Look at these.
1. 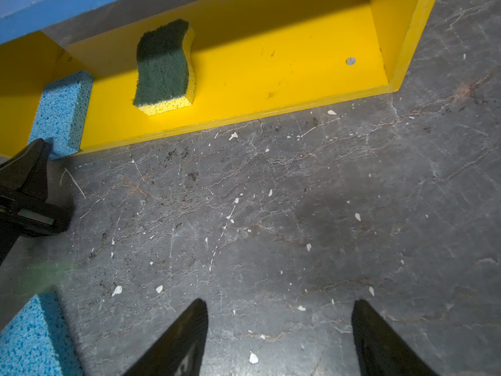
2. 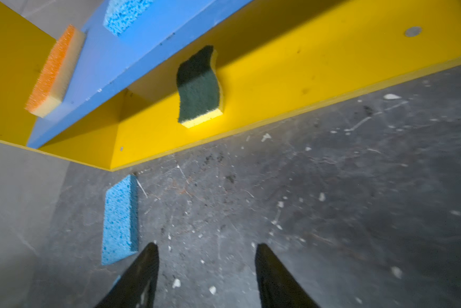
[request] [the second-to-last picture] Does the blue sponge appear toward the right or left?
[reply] left
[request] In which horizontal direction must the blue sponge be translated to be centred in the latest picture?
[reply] right
